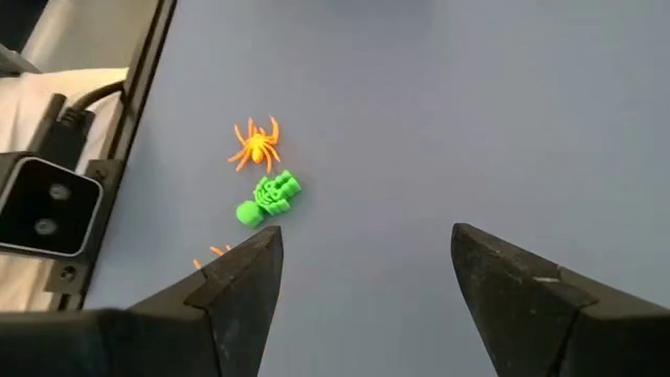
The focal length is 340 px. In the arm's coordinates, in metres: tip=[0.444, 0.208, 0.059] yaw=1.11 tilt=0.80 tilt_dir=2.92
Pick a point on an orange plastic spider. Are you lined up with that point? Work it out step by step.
Orange plastic spider: pixel (257, 146)
Spot straight below the gripper: (385, 272)
Gap right in the picture: about -0.066 m
Gap up in the picture: about 0.070 m
Picture right, in the arm's axes = (cos(yaw), sin(yaw)) = (cos(1.11), sin(1.11)) = (0.445, 0.896)
Picture up, in the arm's axes = (-sin(yaw), cos(yaw)) = (-0.896, 0.445)
Move = gap right * picture right + gap up * picture up = -0.066 * (0.445, 0.896) + 0.070 * (-0.896, 0.445) = (-0.092, -0.028) m
New position = tip + move = (0.444, 0.208) + (-0.092, -0.028) = (0.352, 0.180) m
Distance to move = sqrt((-0.092)^2 + (-0.028)^2) = 0.096 m
Lined up (within 0.02 m)? 0.096 >= 0.02, so no
